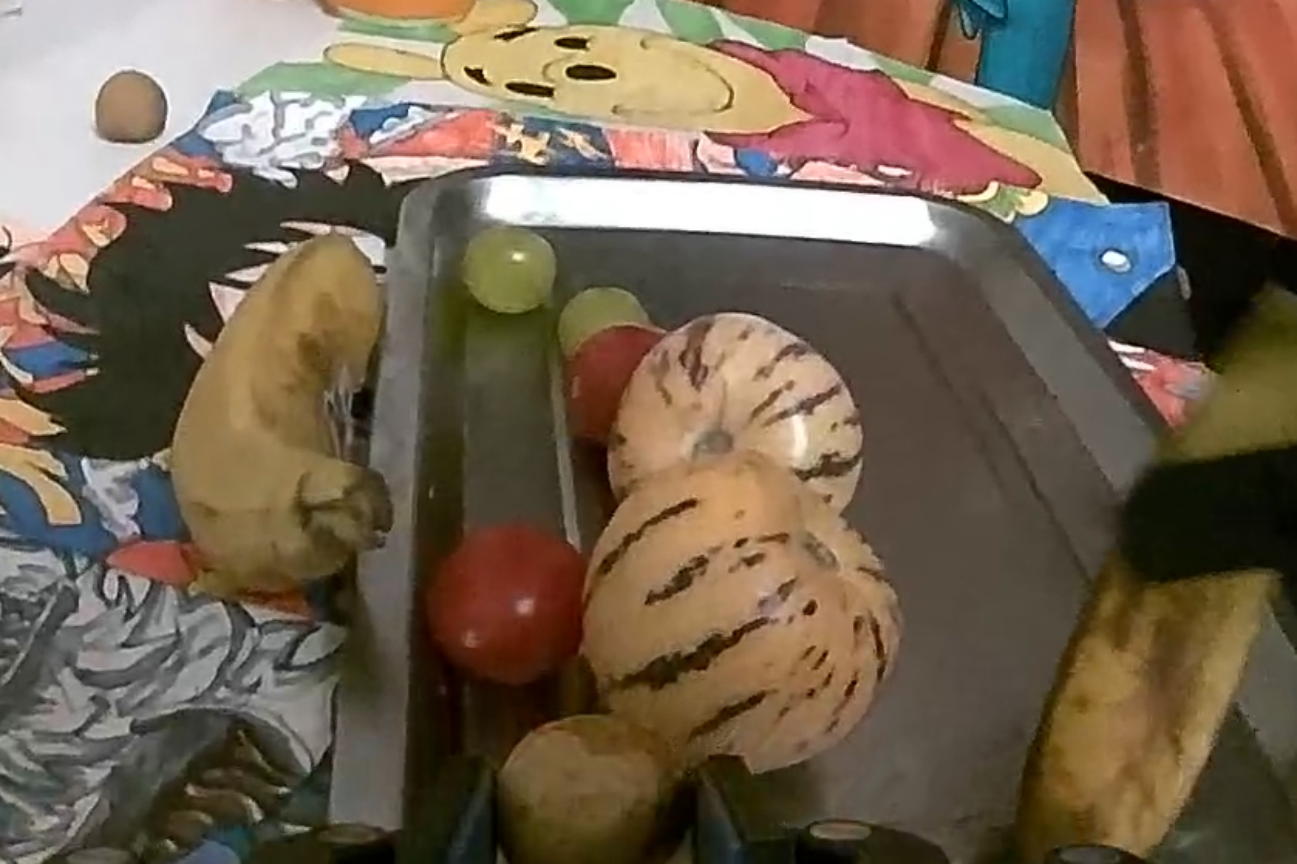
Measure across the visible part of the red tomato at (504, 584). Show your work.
Actual size ≈ 2.8 cm
Edge pixels: (497, 683), (509, 524)
Size in the image = √((509 − 497)² + (683 − 524)²) = 159 px
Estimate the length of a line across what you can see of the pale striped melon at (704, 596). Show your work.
Actual size ≈ 5.0 cm
Edge pixels: (603, 532), (873, 702)
Size in the image = √((873 − 603)² + (702 − 532)²) = 319 px
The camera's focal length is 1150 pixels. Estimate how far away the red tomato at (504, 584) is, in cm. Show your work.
Distance from the camera = focal length × actual size / size in the image = 1150 × 2.8 / 159 = 20.3 cm
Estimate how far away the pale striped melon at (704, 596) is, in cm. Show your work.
Distance from the camera = focal length × actual size / size in the image = 1150 × 5.0 / 319 = 18.0 cm
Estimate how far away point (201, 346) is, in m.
0.28
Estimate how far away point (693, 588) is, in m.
0.17
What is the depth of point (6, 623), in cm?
19.1
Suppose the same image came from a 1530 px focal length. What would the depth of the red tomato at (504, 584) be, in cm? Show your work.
Distance from the camera = focal length × actual size / size in the image = 1530 × 2.8 / 159 = 26.9 cm
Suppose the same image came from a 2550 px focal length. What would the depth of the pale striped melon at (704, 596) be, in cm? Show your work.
Distance from the camera = focal length × actual size / size in the image = 2550 × 5.0 / 319 = 40.0 cm
